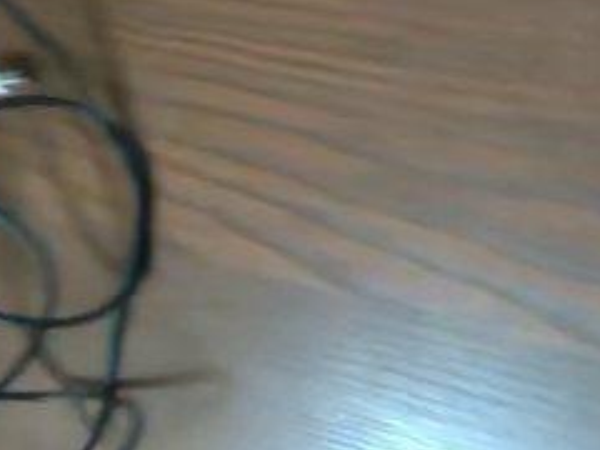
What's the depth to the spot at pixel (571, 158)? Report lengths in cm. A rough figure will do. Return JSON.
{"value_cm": 28}

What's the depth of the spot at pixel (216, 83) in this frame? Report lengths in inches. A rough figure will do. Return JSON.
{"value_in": 13}

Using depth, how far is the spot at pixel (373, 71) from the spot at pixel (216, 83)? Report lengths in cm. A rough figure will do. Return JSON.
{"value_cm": 7}

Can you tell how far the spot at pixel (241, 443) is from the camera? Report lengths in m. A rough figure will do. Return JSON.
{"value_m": 0.35}

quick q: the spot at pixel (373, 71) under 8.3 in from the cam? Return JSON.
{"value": false}

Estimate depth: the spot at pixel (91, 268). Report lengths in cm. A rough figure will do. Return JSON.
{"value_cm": 38}

